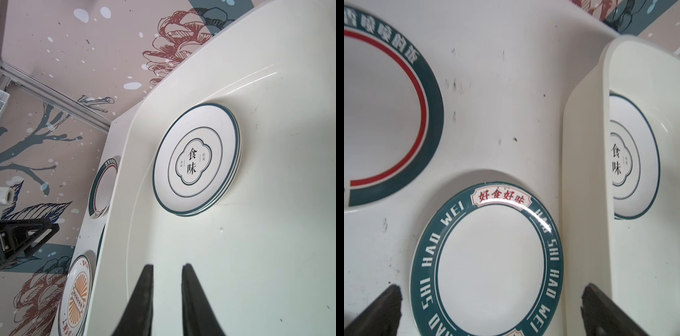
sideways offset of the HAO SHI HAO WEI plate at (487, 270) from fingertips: 0.002 metres to the left.
